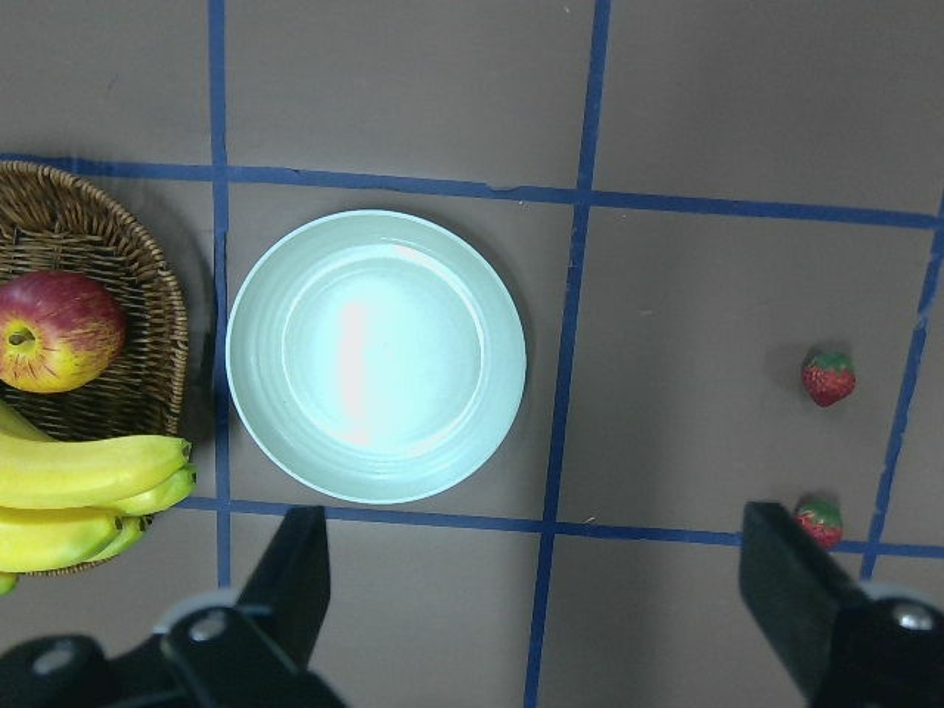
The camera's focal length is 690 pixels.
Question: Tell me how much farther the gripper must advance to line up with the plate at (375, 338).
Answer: 0.309 meters

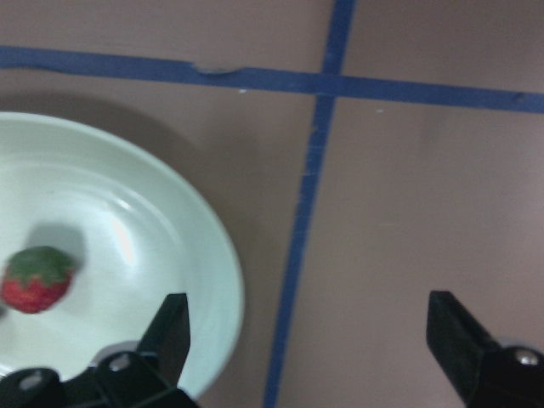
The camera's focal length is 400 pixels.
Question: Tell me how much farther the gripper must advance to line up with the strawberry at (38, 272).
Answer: 0.020 meters

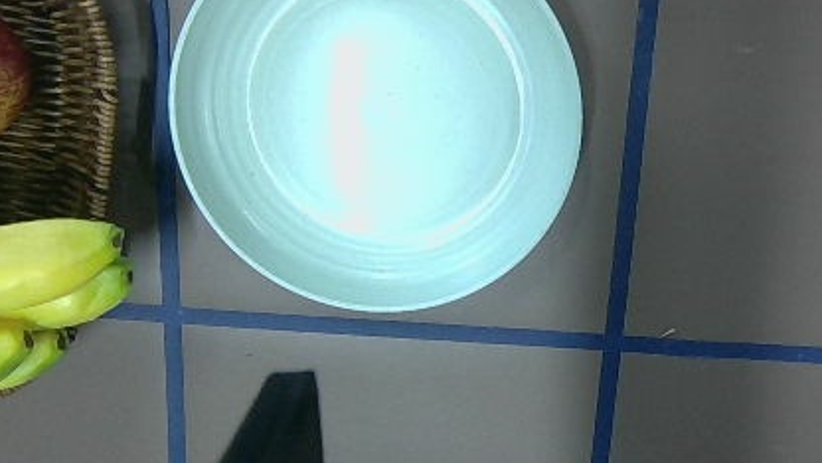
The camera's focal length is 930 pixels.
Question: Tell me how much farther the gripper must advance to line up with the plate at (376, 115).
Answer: 0.304 meters

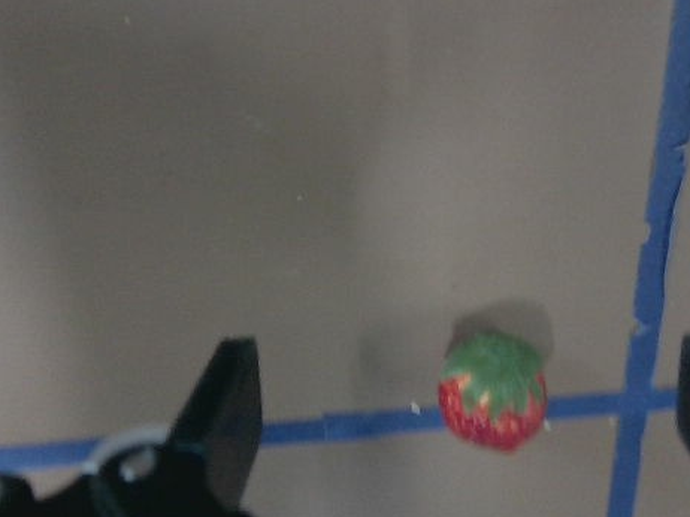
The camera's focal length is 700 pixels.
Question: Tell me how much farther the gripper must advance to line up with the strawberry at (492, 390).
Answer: 0.028 meters

